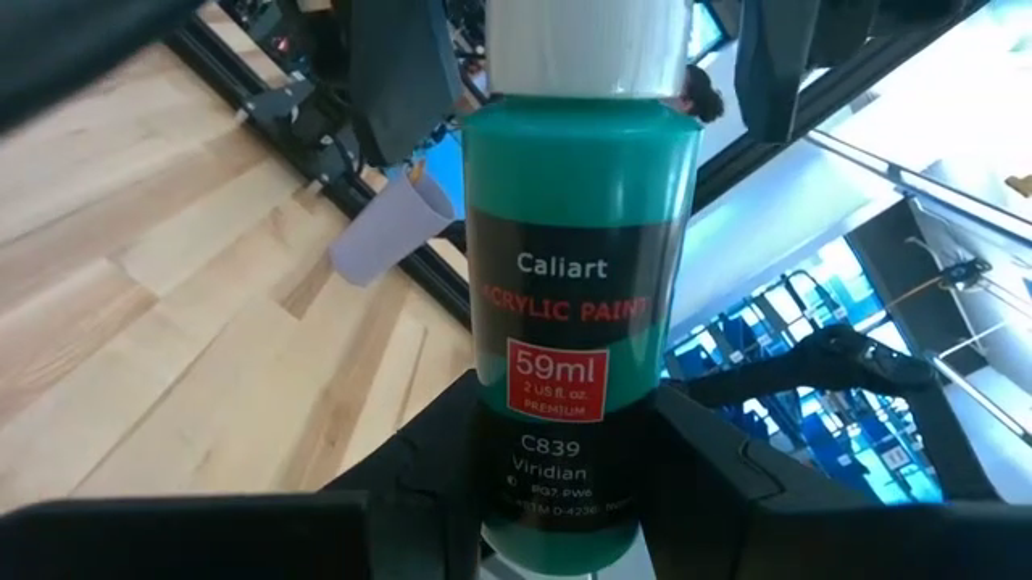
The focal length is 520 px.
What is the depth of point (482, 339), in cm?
8.4
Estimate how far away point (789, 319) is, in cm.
442.5
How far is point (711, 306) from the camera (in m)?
4.219
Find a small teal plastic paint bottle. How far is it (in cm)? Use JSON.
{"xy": [578, 150], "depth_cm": 6.6}
